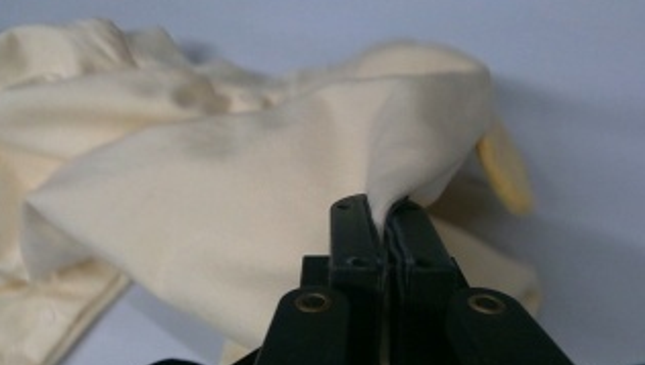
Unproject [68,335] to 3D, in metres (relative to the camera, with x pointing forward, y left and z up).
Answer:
(0.227, 0.131, -0.079)

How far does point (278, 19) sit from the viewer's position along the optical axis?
0.273 metres

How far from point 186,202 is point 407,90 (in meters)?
0.076

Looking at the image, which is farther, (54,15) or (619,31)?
(54,15)

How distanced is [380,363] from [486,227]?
4.35 inches

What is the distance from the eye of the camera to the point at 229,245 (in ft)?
0.409

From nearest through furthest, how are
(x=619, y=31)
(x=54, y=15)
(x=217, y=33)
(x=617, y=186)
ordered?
(x=617, y=186), (x=619, y=31), (x=217, y=33), (x=54, y=15)

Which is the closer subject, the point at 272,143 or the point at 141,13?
the point at 272,143

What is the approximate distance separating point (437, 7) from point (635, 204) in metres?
0.133

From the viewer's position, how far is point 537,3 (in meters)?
0.206

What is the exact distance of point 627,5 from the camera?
188 millimetres

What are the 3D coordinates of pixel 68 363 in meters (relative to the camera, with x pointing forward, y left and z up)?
(0.226, 0.131, -0.094)

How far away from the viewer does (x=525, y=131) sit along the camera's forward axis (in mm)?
182

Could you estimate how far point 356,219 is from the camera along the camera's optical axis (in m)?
0.091

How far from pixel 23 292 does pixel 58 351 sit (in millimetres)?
43

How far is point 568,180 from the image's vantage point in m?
0.168

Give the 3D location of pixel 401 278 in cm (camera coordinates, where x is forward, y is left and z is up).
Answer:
(7.4, -1.3, -1.6)

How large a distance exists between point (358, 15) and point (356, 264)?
0.203 metres

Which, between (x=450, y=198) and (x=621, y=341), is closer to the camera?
(x=621, y=341)

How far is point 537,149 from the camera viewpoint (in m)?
0.177

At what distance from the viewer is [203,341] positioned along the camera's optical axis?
19.9 cm

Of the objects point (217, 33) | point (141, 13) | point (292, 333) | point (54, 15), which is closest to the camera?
point (292, 333)

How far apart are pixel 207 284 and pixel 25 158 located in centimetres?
17.2
